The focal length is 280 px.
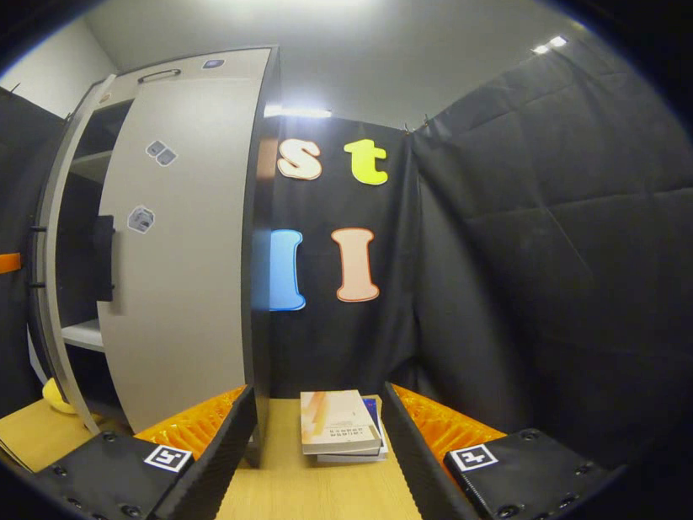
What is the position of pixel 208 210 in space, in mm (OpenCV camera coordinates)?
(-224, -96, 389)

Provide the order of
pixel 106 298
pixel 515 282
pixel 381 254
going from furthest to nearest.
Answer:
pixel 381 254 > pixel 515 282 > pixel 106 298

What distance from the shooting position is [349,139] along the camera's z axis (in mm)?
1132

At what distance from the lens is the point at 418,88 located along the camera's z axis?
3.999 feet

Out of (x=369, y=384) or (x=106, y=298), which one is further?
(x=369, y=384)

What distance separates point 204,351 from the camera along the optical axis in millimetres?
390

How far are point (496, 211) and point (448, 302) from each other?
1.344 ft

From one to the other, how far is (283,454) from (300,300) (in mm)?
554

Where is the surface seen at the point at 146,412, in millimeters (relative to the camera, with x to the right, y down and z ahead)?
(-412, 363, 354)

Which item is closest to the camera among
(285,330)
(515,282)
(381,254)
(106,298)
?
(106,298)

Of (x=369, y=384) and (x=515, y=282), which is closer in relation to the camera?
(x=515, y=282)

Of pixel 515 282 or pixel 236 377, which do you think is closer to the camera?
pixel 236 377

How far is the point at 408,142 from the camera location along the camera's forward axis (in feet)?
3.982

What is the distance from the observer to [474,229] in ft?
2.761

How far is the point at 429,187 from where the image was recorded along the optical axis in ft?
3.552

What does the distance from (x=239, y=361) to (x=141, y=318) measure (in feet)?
0.670

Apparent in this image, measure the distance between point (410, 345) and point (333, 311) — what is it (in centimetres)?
38.3

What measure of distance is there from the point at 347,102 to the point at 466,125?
28.07 inches

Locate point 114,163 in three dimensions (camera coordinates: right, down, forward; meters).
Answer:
(-0.424, -0.220, 0.328)

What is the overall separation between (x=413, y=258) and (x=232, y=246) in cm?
86.0

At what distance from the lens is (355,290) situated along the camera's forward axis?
1.009m

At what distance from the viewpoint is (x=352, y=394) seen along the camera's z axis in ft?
2.378

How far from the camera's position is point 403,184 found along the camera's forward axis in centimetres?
116.3
